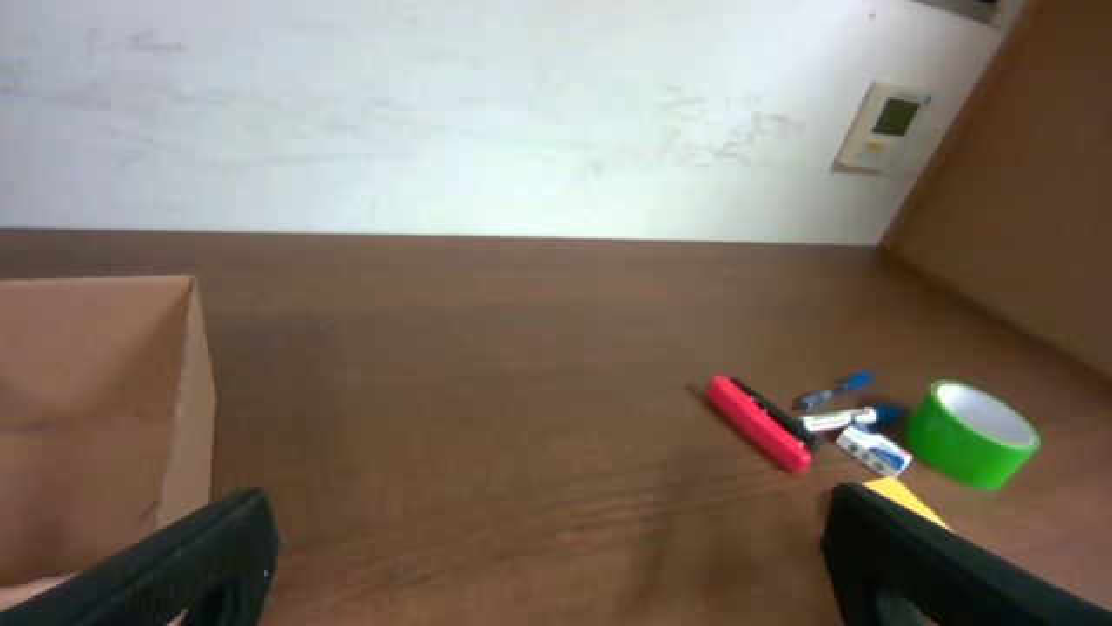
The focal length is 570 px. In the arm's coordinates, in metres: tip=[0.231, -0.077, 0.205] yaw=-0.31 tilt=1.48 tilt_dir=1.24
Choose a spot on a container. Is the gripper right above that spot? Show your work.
Container: at (105, 400)
Going straight down, the gripper lands: below the image
Offset right in the image: about -0.237 m
Offset up in the image: about 0.199 m
Image right, in the arm's axes = (cos(yaw), sin(yaw)) = (cos(-0.31), sin(-0.31)) = (0.952, -0.305)
Image up, in the arm's axes = (-sin(yaw), cos(yaw)) = (0.305, 0.952)
Move = offset right * image right + offset up * image up = -0.237 * (0.952, -0.305) + 0.199 * (0.305, 0.952) = (-0.165, 0.262) m
Goal = tip + move = (0.231, -0.077) + (-0.165, 0.262) = (0.066, 0.185) m
Length of the move = sqrt((-0.165)^2 + 0.262^2) = 0.310 m
Lined up (within 0.02 m)? 0.310 >= 0.02, so no
